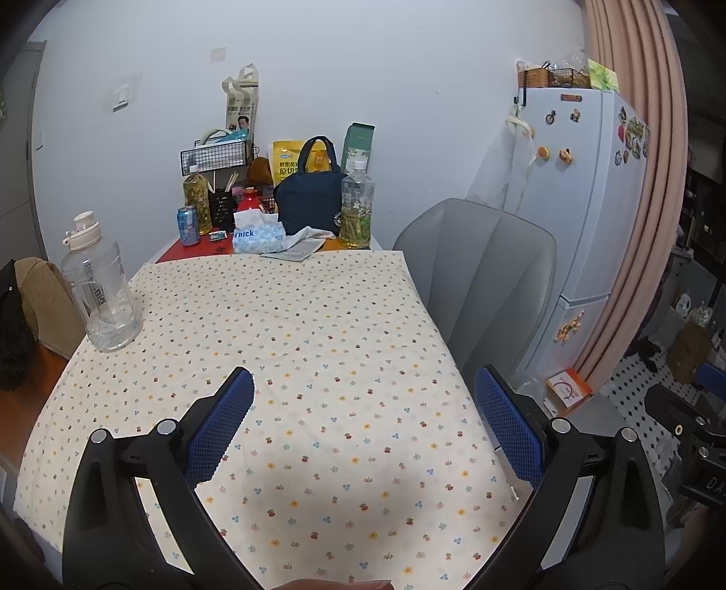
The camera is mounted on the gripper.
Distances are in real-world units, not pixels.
Operator: Pixel (426, 169) from pixel (374, 277), distance? A rough figure will do.
Robot: Best guess: 29 in.
Operator: How far off is pixel (324, 468) from whoever took this picture? A rough figure will do.
Robot: Maybe 10 in.
Operator: Let me know the depth of pixel (426, 169). A rough figure will do.
Robot: It's roughly 43 in from the lens.
Operator: Looking at this photo, what's the depth of pixel (418, 283)? A rough figure will do.
Robot: Its depth is about 32 in.
